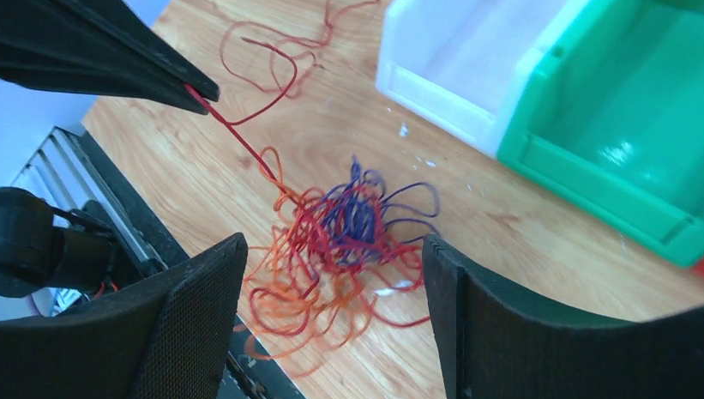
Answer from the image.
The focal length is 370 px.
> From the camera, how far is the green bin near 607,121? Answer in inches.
10.3 inches
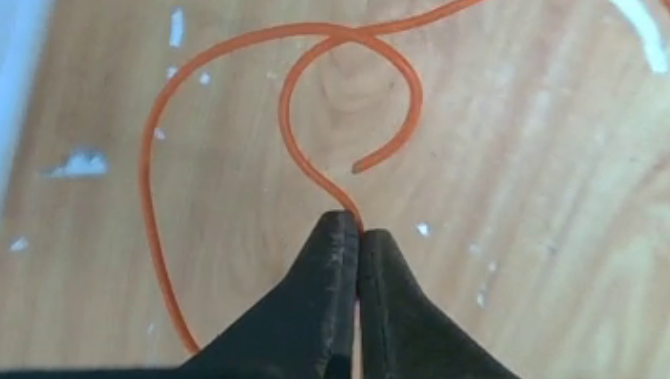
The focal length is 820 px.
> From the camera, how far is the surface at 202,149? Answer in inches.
8.0 inches
